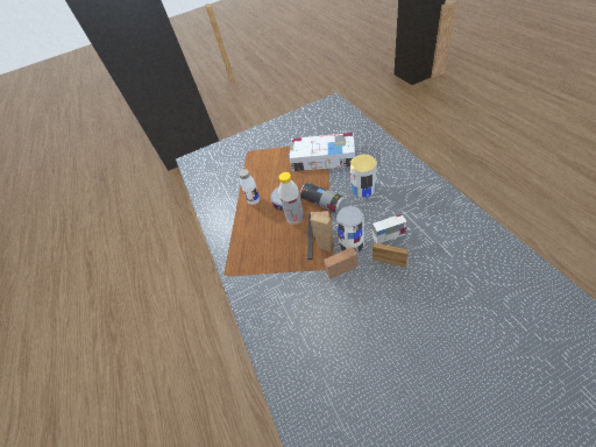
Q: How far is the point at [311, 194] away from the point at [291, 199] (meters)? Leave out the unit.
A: 0.10
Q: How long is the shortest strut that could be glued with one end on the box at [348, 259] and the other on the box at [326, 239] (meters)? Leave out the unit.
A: 0.05
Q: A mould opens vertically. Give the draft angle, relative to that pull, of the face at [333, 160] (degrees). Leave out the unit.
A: 2
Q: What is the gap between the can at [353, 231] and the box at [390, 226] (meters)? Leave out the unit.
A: 0.03
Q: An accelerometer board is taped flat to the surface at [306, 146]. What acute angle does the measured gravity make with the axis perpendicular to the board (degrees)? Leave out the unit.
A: 0
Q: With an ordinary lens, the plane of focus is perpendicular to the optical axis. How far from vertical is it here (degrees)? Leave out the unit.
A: 49
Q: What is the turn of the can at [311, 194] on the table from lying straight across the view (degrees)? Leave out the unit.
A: 37
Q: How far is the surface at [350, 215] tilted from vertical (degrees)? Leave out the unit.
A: 90
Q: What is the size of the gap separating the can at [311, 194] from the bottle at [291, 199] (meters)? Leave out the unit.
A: 0.03
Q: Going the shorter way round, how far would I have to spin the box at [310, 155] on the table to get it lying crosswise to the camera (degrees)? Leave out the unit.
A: 3
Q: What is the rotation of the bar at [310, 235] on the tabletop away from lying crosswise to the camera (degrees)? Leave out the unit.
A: 88
